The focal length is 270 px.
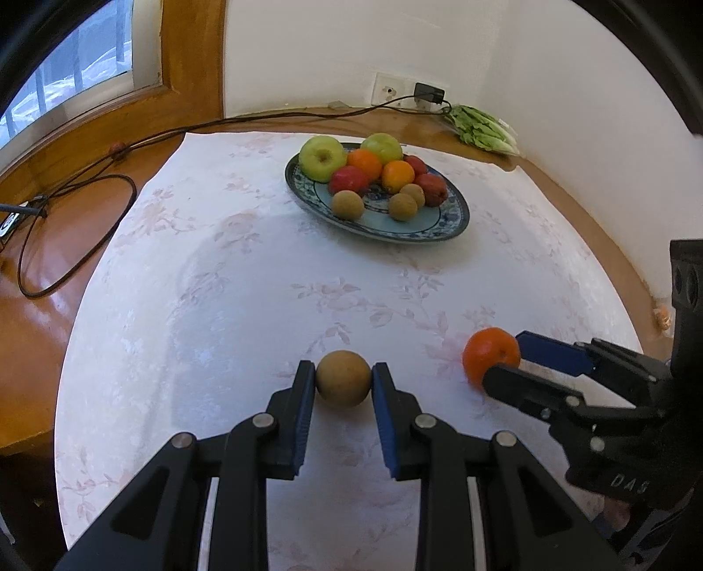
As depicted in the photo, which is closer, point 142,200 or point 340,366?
point 340,366

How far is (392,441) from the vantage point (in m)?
0.073

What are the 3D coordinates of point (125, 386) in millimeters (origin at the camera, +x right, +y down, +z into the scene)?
(-120, 47, 109)

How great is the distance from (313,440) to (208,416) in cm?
5.2

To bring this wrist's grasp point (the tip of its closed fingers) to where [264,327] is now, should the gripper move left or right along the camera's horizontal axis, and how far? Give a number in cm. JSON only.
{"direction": "left", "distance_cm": 4.3}

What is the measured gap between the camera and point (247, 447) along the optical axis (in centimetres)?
6.5

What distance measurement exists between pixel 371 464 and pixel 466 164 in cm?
42.9

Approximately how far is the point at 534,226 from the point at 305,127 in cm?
36.3

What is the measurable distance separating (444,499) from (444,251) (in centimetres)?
19.7

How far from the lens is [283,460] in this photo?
0.066 m

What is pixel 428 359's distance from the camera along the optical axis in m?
0.151

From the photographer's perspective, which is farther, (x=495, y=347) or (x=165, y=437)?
(x=495, y=347)

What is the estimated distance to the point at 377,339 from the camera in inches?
6.07

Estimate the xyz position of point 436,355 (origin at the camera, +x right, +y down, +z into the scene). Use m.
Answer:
(0.056, 0.033, 0.154)

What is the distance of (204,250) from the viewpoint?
0.564ft

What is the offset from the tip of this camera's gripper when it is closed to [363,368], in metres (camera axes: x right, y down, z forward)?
(0.009, -0.006, -0.017)

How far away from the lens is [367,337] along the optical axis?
15.4 cm

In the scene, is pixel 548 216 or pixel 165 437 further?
pixel 548 216

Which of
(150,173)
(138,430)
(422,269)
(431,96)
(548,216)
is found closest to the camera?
(138,430)

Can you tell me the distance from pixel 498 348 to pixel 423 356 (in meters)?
0.045

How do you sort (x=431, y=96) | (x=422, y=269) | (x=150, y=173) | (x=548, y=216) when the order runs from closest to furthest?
1. (x=422, y=269)
2. (x=150, y=173)
3. (x=548, y=216)
4. (x=431, y=96)

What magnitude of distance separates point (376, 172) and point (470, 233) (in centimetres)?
10.8

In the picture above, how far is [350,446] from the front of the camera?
0.382 feet

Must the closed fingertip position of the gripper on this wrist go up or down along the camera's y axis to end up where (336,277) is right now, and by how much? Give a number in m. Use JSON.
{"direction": "up", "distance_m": 0.050}

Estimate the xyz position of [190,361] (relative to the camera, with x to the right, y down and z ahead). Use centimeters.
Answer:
(-8.2, 3.3, 12.7)

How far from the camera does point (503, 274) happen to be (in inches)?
8.38

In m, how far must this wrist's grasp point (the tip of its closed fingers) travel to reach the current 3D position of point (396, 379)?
0.032
